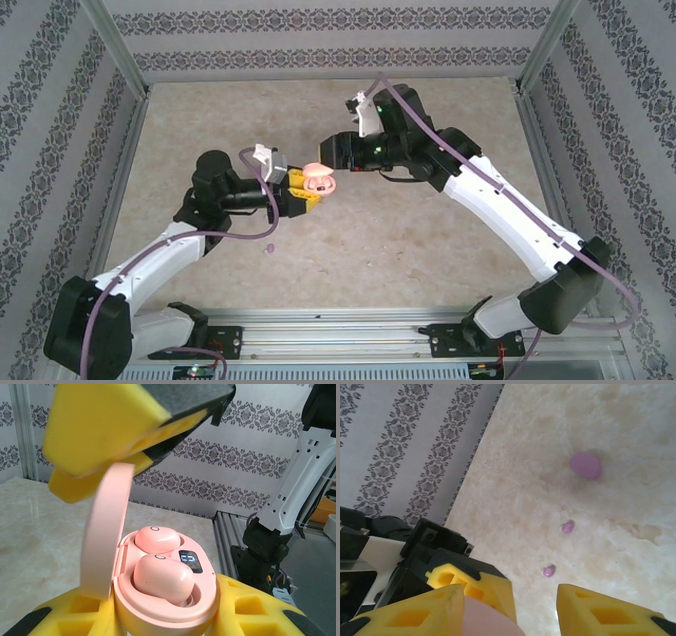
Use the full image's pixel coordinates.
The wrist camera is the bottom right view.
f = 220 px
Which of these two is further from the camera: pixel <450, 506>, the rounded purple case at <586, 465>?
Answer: Pixel <450, 506>.
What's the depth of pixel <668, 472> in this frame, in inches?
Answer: 12.5 in.
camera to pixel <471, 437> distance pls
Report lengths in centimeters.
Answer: 72.3 cm.
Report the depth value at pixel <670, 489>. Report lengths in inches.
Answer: 12.3 in.
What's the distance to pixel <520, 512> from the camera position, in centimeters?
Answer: 49.3 cm.
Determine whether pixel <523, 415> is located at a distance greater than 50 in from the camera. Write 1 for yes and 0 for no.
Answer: 0
